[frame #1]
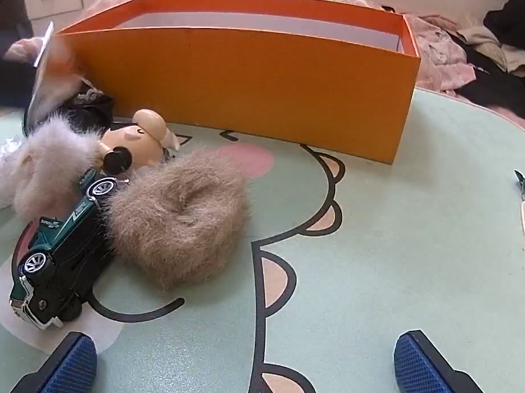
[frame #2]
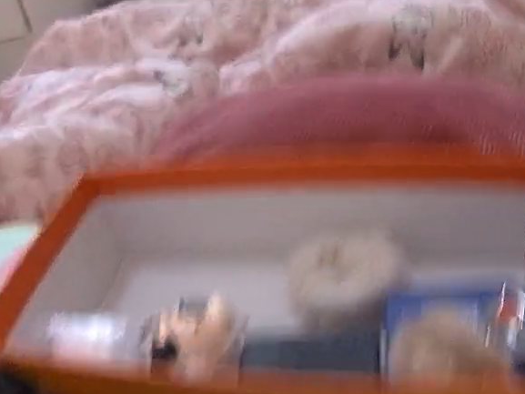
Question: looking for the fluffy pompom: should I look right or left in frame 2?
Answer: Right.

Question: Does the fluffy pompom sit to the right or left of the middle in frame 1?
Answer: Left.

